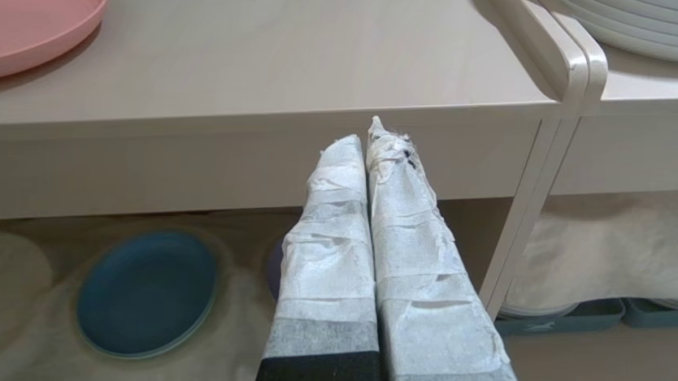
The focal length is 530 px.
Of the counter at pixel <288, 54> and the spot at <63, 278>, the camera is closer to the counter at pixel <288, 54>.
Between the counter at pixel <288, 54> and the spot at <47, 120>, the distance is 18 centimeters.
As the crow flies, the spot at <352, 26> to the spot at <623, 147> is 24 centimeters.
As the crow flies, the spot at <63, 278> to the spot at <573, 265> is 70 centimeters.
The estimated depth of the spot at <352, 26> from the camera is 44 centimeters.
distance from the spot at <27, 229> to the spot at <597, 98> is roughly 82 centimeters
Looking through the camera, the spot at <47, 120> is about 34 centimeters away.
